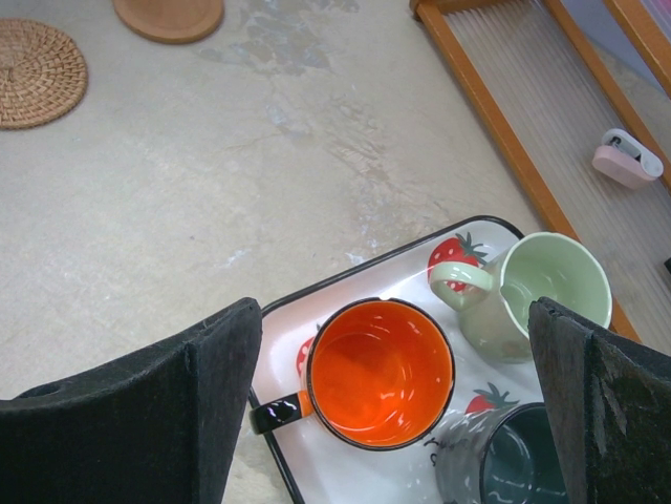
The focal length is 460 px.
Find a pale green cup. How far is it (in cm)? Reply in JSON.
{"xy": [546, 267], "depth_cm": 35.3}
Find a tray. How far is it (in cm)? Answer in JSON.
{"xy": [333, 473], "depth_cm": 31.7}
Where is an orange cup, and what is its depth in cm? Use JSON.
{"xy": [380, 372], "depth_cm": 34.0}
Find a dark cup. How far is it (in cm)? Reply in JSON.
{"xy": [519, 457], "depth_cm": 34.7}
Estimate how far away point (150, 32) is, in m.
0.39
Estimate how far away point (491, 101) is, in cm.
44.7
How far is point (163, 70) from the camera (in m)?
0.38
